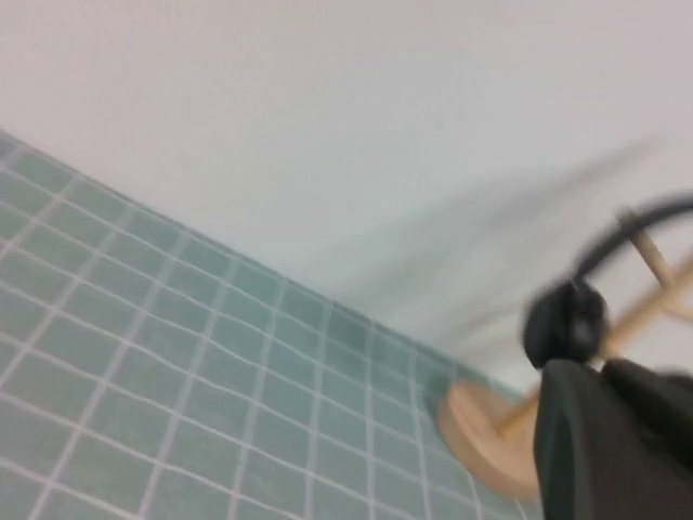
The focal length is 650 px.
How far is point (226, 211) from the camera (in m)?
0.59
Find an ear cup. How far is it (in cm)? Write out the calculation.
Pixel: (566, 319)
Opposite edges: (524, 328), (605, 318)
Span in the image = sqrt((605 - 524)^2 + (328 - 318)^2) = 82 px
Physical span ≈ 5.8 cm
Depth = focal length * physical span / span in the image = 650 * 5.8 / 82 = 46.0 cm
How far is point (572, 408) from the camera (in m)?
0.09
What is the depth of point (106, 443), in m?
0.39
